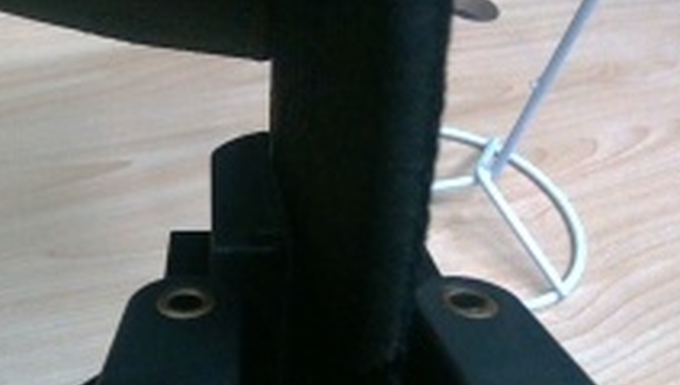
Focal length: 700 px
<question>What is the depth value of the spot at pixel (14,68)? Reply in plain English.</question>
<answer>From the viewpoint of this photo, the spot at pixel (14,68) is 15.5 in away.</answer>
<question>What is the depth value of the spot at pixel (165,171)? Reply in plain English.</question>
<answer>From the viewpoint of this photo, the spot at pixel (165,171) is 14.3 in away.</answer>
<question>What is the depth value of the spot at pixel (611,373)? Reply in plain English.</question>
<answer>From the viewpoint of this photo, the spot at pixel (611,373) is 13.5 in away.</answer>
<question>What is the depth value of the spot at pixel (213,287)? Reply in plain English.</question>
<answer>From the viewpoint of this photo, the spot at pixel (213,287) is 3.0 in away.</answer>
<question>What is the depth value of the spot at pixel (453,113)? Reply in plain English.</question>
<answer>From the viewpoint of this photo, the spot at pixel (453,113) is 18.3 in away.</answer>
